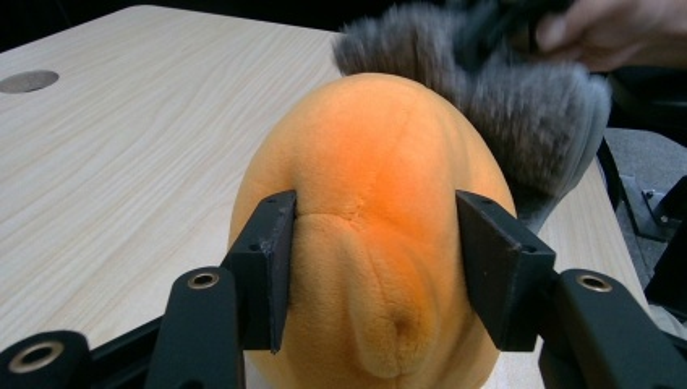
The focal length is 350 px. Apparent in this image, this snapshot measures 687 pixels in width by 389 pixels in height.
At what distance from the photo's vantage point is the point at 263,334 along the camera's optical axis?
0.075m

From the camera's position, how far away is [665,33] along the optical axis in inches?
8.66

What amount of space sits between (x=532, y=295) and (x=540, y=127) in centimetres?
10.2

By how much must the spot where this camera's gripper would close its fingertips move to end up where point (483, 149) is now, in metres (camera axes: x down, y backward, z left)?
(-0.022, -0.003, -0.037)

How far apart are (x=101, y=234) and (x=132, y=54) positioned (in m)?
0.275

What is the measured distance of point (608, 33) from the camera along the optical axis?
20.5 cm

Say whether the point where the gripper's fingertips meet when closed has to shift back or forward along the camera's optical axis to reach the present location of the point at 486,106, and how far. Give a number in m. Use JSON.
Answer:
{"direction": "forward", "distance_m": 0.043}

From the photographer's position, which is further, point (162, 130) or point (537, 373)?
point (162, 130)

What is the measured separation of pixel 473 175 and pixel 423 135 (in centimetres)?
2.3

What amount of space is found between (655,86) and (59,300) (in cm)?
43.7

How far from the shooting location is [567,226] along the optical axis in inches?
9.12

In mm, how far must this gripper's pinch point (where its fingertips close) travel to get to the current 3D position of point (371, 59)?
90

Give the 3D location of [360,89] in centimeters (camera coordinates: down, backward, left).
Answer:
(-3.0, -10.1, -0.5)

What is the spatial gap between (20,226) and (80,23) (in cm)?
129.9

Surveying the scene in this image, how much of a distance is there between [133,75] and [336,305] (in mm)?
377

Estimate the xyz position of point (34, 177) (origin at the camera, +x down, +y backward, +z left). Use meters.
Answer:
(-0.012, -0.242, 0.214)

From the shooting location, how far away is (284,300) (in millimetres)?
82

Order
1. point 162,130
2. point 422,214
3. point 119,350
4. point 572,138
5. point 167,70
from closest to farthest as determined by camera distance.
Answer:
1. point 119,350
2. point 422,214
3. point 572,138
4. point 162,130
5. point 167,70

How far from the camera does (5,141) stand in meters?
0.270

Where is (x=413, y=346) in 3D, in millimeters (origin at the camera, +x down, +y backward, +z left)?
(33, -78, -16)

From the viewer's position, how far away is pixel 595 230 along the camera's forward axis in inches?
9.04

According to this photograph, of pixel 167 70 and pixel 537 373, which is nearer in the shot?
pixel 537 373

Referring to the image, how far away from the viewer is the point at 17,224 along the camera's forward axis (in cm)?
21.1

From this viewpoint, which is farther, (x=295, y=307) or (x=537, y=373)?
(x=537, y=373)

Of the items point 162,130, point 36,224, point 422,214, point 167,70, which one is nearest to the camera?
point 422,214

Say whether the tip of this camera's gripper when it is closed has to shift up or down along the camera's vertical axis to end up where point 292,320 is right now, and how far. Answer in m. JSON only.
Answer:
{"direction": "down", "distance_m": 0.023}

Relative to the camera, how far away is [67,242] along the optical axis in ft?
0.668
